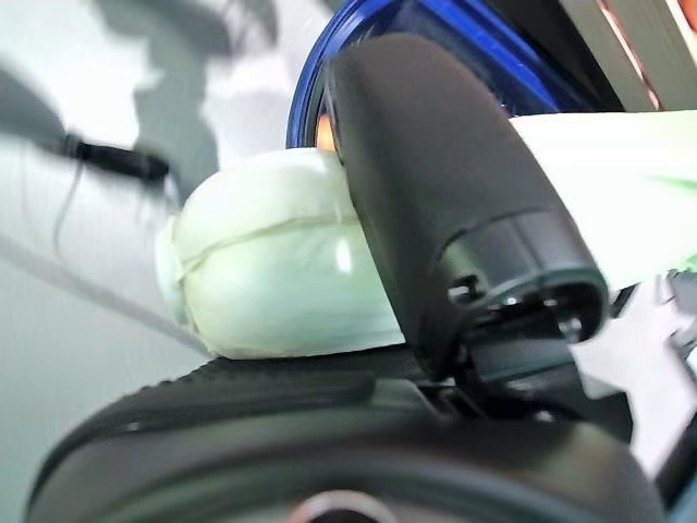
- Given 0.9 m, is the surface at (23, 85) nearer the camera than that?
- yes
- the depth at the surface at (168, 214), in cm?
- 57.9 cm.
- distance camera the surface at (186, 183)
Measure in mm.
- The camera is 581 mm from the surface at (186, 183).
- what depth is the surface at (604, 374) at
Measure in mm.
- Close to 907 mm.
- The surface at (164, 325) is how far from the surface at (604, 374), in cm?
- My estimate is 111.3 cm.
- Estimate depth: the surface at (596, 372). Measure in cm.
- Maybe 89.8 cm.
